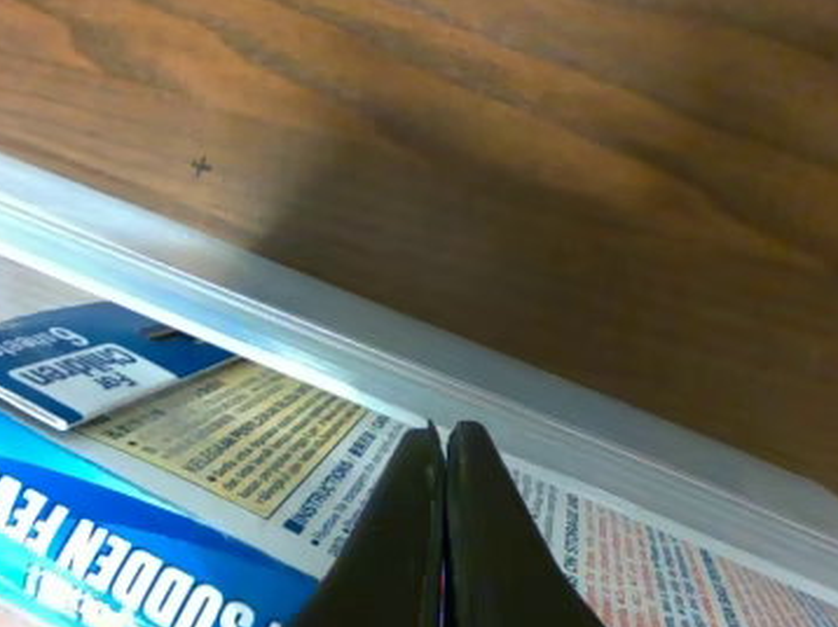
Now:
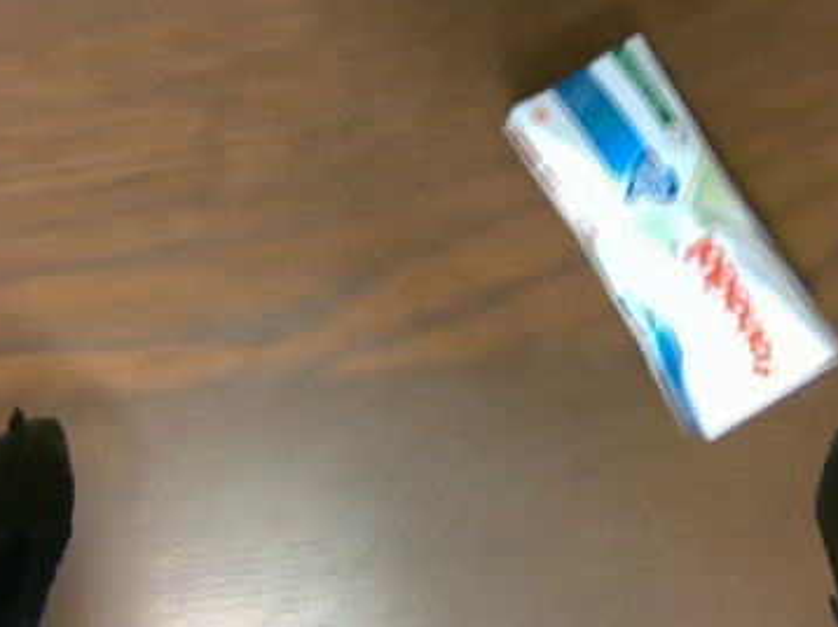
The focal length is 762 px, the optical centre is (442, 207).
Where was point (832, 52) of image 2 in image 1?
out of view
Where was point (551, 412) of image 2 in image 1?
out of view
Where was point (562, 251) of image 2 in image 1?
out of view
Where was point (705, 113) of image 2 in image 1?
out of view
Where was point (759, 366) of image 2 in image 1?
out of view
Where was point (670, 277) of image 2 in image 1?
out of view
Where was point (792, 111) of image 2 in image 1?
out of view
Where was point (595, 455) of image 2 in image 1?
out of view
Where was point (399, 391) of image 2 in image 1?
out of view
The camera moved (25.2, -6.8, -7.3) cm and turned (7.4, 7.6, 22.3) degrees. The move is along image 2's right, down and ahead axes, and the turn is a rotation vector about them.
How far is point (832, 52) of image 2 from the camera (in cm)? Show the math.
Same point in image 1: out of view, so can't triangulate
Depth ≈ 27.2 cm
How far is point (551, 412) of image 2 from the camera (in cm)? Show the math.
Same point in image 1: out of view, so can't triangulate
Depth ≈ 26.1 cm
